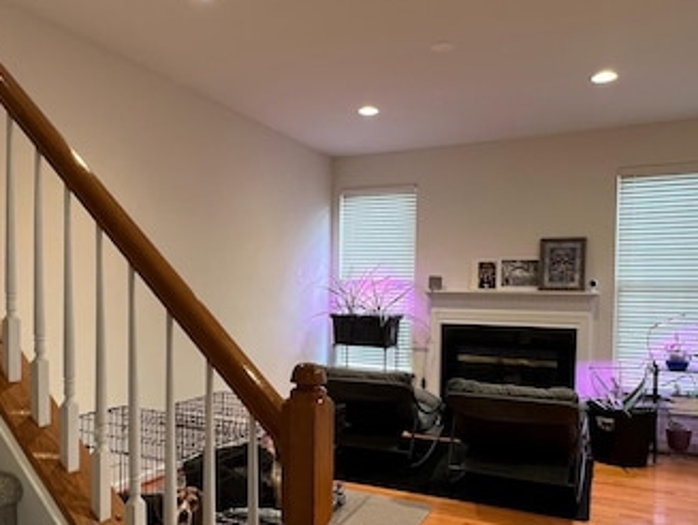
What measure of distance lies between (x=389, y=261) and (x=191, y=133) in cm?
265

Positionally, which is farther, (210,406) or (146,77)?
(146,77)

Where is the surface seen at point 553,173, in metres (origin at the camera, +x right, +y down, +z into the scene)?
(1.92, -0.81, 5.57)

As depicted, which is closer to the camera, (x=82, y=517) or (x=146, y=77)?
(x=82, y=517)

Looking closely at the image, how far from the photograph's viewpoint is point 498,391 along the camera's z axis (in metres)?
3.51

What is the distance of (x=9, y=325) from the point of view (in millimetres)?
1447

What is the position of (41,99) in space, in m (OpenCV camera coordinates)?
(-1.73, -0.90, 3.22)

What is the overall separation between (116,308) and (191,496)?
174 cm

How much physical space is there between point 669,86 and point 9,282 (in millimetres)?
4441

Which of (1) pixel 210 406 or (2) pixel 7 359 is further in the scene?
(2) pixel 7 359

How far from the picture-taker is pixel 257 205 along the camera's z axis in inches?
204

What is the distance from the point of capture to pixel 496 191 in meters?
5.78

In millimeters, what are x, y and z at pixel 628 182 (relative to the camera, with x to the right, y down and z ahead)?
(2510, -691, 5331)

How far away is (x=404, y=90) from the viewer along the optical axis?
4.39 meters

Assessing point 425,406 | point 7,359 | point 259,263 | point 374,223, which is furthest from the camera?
point 374,223

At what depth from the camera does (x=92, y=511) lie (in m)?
1.29

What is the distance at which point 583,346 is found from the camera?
17.4 feet

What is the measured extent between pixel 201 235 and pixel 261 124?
52.9 inches

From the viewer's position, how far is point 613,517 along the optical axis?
3.35 meters

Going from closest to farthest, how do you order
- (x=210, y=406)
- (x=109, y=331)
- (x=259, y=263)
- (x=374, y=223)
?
(x=210, y=406) → (x=109, y=331) → (x=259, y=263) → (x=374, y=223)

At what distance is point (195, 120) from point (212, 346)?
3.61 metres

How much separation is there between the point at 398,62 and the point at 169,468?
3258 mm

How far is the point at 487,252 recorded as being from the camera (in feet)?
19.0
